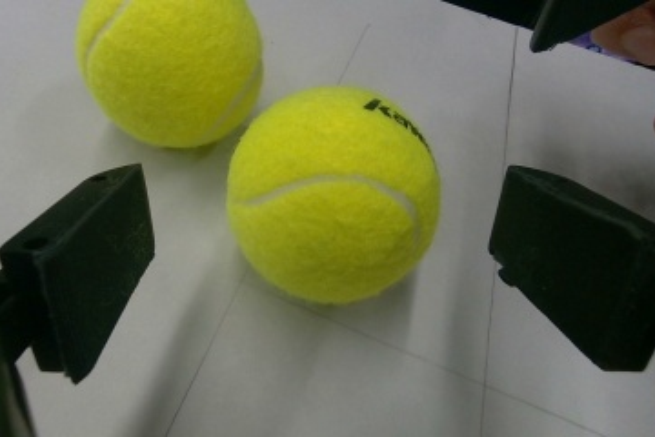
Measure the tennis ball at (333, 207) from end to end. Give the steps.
Real span: about 6.1 cm
Opposite edges: (333, 88), (333, 303)
Span in the image = 303 - 88 = 215 px
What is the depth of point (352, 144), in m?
0.098
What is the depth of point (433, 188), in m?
0.109
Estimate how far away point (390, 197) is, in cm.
9.9
